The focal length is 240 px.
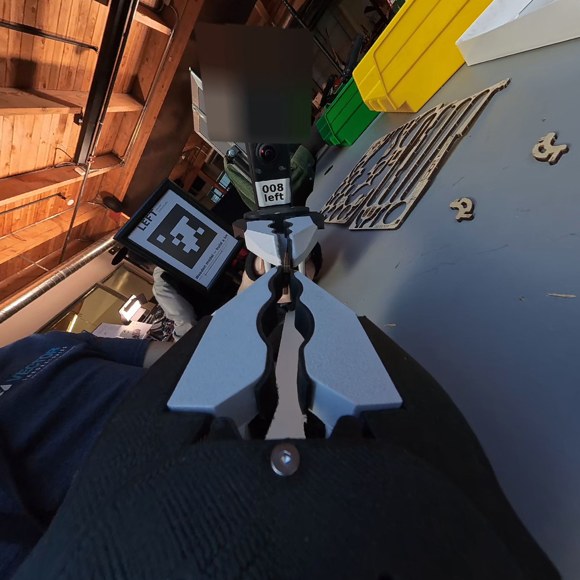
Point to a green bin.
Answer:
(341, 119)

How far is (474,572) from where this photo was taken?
37 millimetres

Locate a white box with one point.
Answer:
[518,28]

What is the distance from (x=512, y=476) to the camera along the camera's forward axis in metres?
0.081

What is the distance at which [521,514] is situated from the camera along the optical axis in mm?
75

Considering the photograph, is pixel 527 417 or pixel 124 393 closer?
pixel 527 417

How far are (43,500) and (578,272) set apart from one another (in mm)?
381

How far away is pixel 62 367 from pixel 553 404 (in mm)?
413

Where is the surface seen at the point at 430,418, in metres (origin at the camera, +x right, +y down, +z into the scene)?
(0.035, 0.032, 0.061)

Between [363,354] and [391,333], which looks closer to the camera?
[363,354]

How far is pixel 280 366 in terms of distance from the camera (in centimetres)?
24.3

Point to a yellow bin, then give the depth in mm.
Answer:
(408,63), 325 mm

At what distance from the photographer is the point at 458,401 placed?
4.15 inches

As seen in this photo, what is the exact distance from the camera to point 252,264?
9.04 inches

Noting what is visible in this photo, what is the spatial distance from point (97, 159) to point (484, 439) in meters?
6.310

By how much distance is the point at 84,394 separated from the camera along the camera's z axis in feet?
0.882

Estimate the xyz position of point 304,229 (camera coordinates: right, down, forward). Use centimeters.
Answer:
(1.1, -4.7, 18.8)

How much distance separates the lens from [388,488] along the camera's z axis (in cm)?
4.6

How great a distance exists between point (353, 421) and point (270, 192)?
0.267 meters

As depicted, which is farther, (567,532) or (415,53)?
(415,53)
